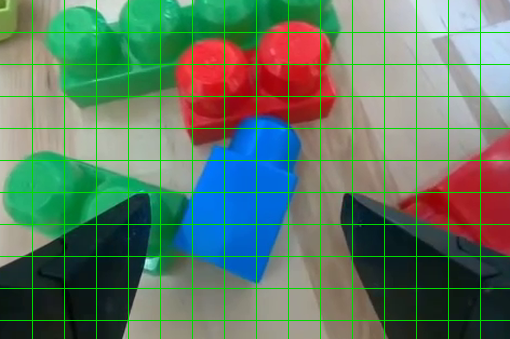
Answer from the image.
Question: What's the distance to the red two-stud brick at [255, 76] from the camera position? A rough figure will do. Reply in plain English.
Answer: Roughly 141 mm from the viewpoint.

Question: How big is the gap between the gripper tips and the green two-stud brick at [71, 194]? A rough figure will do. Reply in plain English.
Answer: Around 63 mm, I'd say.

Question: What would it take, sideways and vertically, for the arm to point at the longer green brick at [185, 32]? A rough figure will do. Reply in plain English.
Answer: Correction is 25 mm to the left and 51 mm up.

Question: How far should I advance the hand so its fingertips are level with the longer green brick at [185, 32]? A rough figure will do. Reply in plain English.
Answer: Around 58 mm to go.

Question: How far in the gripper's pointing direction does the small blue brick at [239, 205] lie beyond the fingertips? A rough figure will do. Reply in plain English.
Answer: I'd say 8 mm.

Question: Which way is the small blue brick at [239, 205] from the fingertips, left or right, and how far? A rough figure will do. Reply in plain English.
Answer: For the small blue brick at [239, 205]: 3 mm to the left.

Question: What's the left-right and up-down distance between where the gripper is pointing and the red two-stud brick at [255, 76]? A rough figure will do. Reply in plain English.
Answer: Roughly 4 mm to the right and 35 mm up.

